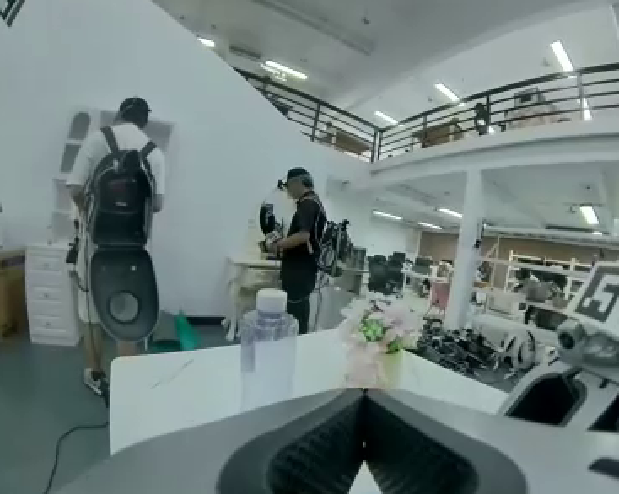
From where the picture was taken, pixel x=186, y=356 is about 0.54 metres away.
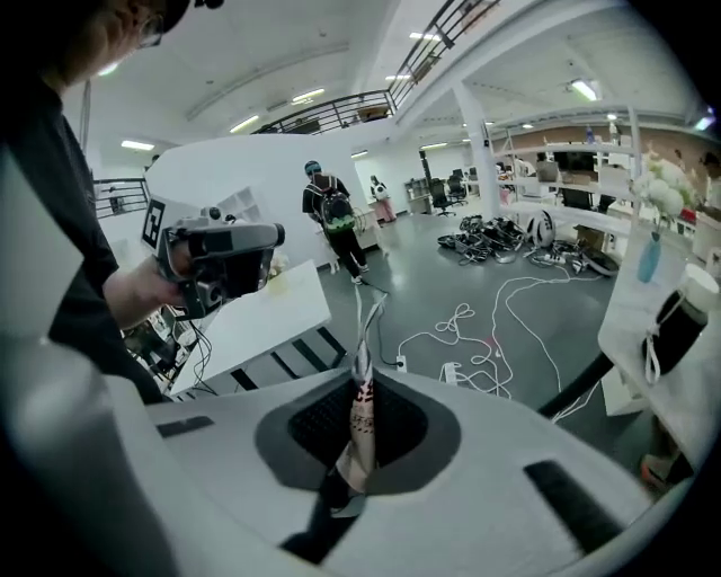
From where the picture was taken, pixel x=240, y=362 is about 0.40 metres away.
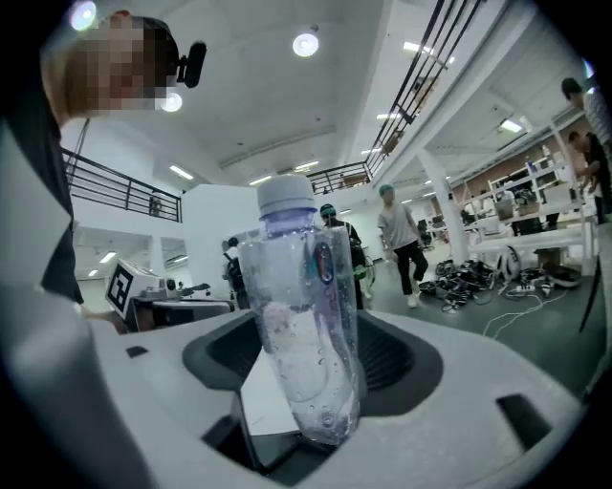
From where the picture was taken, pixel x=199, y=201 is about 3.10 metres away.
